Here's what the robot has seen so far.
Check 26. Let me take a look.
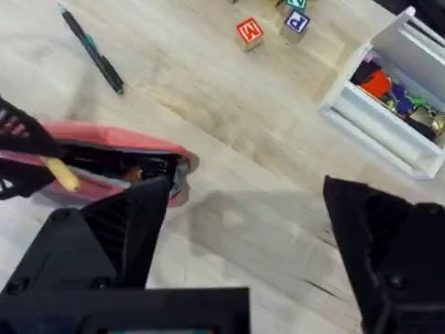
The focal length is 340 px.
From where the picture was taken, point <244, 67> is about 19.2 in away.
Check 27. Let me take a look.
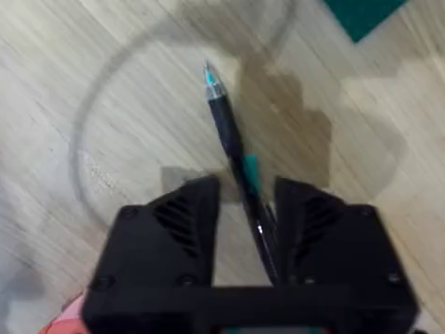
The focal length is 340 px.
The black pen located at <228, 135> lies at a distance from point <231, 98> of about 0.8 in.
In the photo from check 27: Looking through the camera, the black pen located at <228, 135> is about 7.5 in away.
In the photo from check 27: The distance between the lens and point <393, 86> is 7.2 in.
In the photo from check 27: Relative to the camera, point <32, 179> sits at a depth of 8.5 in.
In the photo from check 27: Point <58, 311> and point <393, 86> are 10.4 in apart.
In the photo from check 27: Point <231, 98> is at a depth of 7.5 in.
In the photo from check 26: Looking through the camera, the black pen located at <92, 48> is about 18.4 in away.
